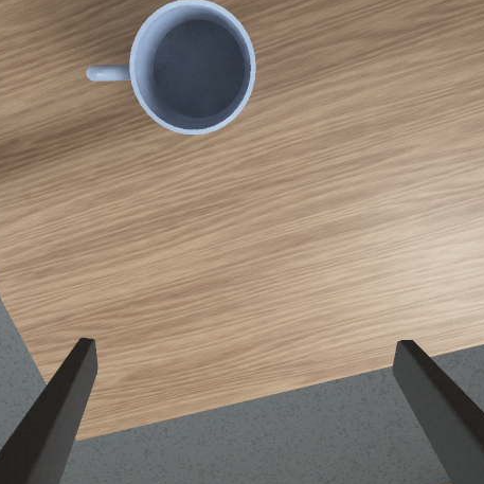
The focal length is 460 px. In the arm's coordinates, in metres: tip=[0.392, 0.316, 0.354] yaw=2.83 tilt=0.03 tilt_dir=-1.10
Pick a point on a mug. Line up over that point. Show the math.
Mug: at (189, 67)
Going straight down, the gripper lands at: (229, 165)
Offset right in the image ≈ -0.034 m
Offset up in the image ≈ 0.077 m
Image right, in the arm's axes = (cos(yaw), sin(yaw)) = (cos(2.83), sin(2.83)) = (-0.952, 0.307)
Image up, in the arm's axes = (-sin(yaw), cos(yaw)) = (-0.307, -0.952)
Move = offset right · image right + offset up · image up = -0.034 · (-0.952, 0.307) + 0.077 · (-0.307, -0.952) = (0.009, -0.084) m
Goal = tip + move = (0.392, 0.316) + (0.009, -0.084) = (0.401, 0.232) m
Distance to move = √(0.009² + (-0.084)²) = 0.084 m
Lined up before moving (within 0.02 m)? 0.084 ≥ 0.02, so no
